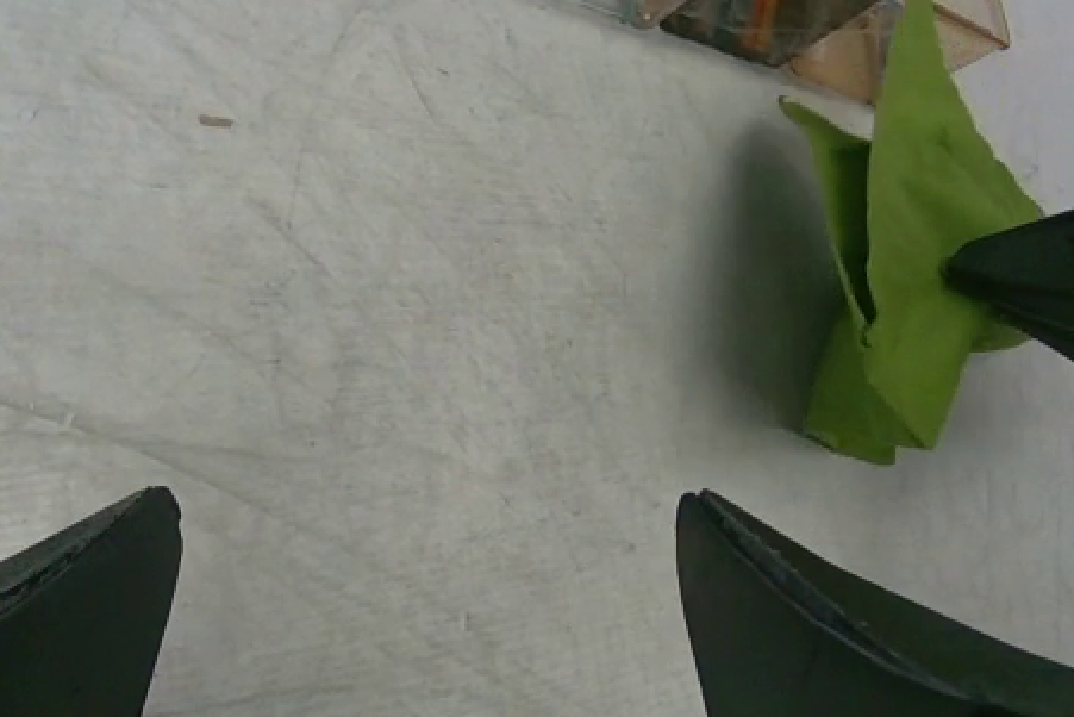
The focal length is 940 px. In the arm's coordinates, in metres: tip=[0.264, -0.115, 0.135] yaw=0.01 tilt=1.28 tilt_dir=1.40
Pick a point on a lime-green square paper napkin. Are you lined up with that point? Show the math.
Lime-green square paper napkin: pixel (920, 189)
Where the gripper would land, going straight down: (216, 597)
Gap right in the image: about 0.198 m
Gap up in the image: about 0.139 m
Image right, in the arm's axes = (cos(yaw), sin(yaw)) = (cos(0.01), sin(0.01)) = (1.000, 0.010)
Image up, in the arm's axes = (-sin(yaw), cos(yaw)) = (-0.010, 1.000)
Move = gap right * image right + gap up * image up = 0.198 * (1.000, 0.010) + 0.139 * (-0.010, 1.000) = (0.197, 0.141) m
Goal = tip + move = (0.264, -0.115) + (0.197, 0.141) = (0.461, 0.026) m
Distance to move = sqrt(0.197^2 + 0.141^2) = 0.242 m
Lined up (within 0.02 m)? 0.242 >= 0.02, so no
